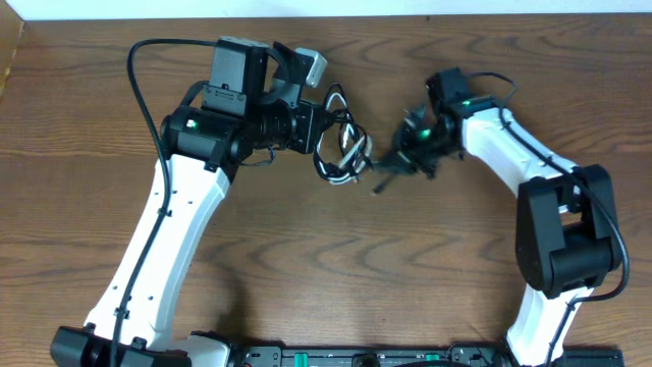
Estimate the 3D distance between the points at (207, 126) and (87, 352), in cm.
23.9
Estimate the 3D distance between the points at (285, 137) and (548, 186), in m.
0.311
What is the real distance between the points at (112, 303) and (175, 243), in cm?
7.3
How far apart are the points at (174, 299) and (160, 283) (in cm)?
3.7
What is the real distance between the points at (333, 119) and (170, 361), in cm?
40.0
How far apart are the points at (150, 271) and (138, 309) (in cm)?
3.3
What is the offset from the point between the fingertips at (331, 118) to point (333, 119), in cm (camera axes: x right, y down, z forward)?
0.3, 0.2, -0.6
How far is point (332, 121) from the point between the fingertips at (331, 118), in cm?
0.9
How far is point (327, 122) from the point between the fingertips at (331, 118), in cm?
1.7
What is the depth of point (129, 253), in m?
0.424
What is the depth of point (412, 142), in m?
0.804
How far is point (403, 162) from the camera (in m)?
0.813
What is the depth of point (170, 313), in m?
0.439
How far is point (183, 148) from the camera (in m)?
0.458
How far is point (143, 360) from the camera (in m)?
0.386
